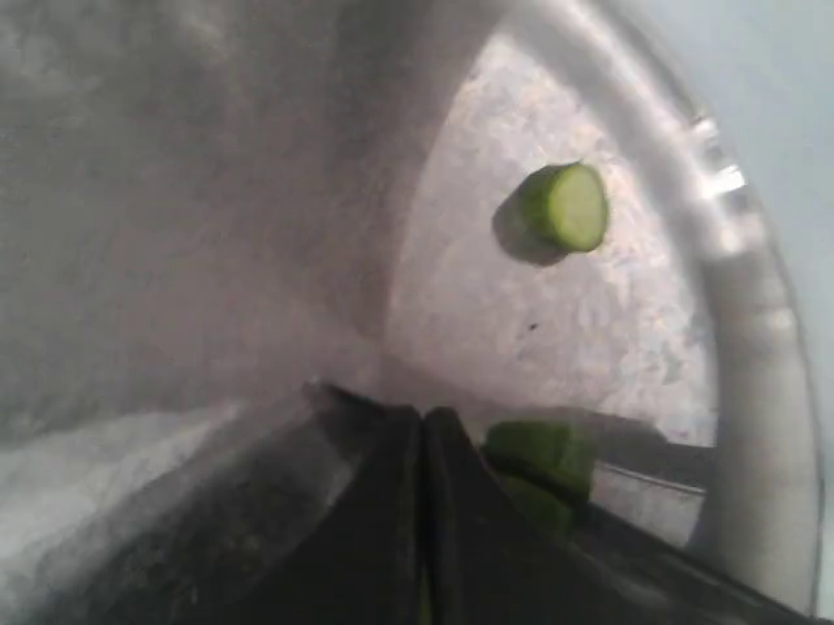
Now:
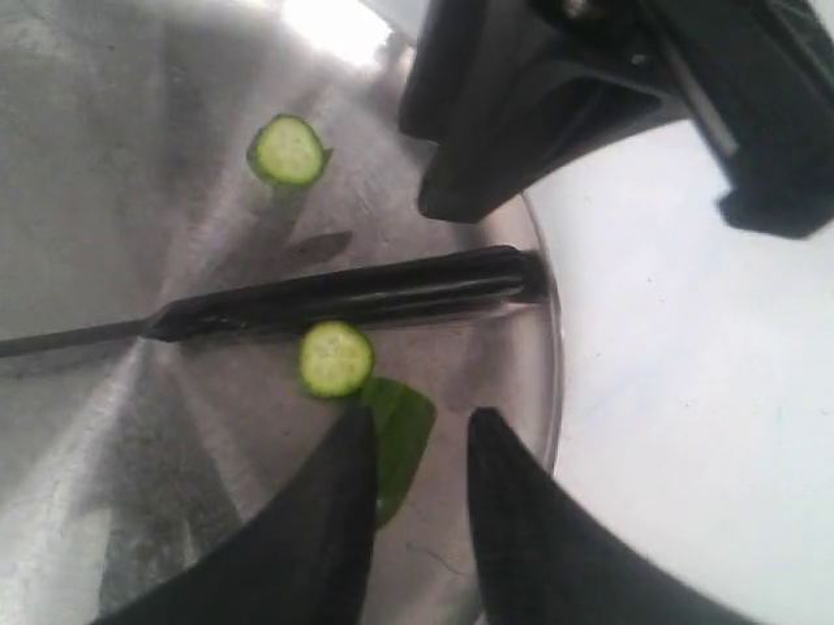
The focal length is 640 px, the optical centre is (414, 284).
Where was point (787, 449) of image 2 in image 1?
out of view
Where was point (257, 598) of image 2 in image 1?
on the gripper
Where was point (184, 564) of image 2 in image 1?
on the gripper
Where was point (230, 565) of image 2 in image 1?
on the gripper
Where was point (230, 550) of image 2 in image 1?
on the gripper
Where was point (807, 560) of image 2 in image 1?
out of view
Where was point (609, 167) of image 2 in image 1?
out of view
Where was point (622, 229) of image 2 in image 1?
out of view
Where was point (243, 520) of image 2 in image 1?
on the gripper
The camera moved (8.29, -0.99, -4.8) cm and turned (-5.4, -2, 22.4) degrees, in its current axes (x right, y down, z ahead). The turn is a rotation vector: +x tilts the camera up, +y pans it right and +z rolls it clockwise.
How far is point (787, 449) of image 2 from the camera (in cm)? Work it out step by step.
Same point in image 1: out of view, so can't triangulate
Estimated depth ~ 26.4 cm
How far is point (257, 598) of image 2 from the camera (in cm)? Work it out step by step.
Same point in image 1: it moves with the camera, so can't triangulate
Estimated depth ~ 7.5 cm
